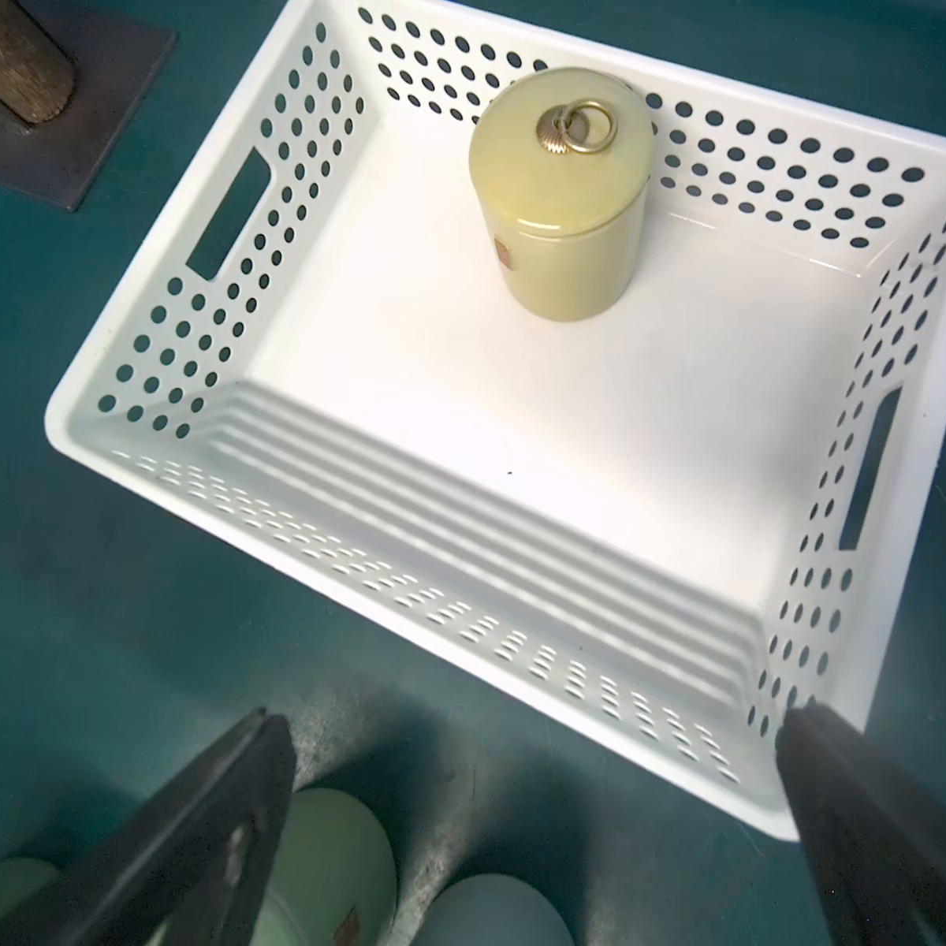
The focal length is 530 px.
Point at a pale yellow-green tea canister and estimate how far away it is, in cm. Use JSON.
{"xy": [560, 155], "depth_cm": 22.2}
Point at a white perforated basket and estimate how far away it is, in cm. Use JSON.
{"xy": [617, 504], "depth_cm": 28.0}
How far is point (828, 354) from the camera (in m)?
0.29
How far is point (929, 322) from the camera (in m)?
0.21
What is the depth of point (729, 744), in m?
0.22
